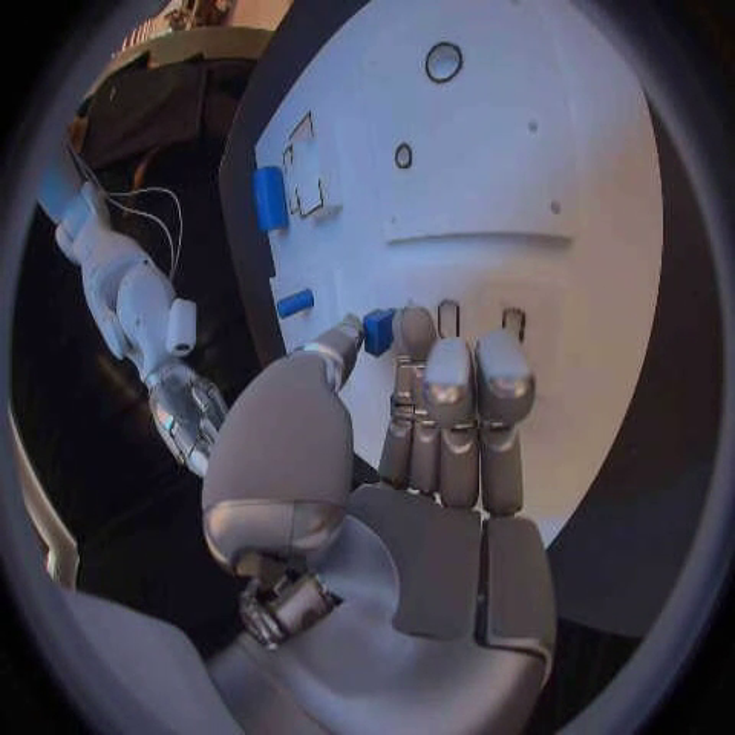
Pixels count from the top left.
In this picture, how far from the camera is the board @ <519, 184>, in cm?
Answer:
6.7
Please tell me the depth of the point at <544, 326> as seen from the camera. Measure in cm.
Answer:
8.3
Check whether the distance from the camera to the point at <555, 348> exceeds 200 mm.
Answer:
nope
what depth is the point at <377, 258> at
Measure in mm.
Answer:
144
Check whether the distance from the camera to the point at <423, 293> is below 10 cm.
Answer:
nope
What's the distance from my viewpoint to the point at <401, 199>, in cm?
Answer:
11.0
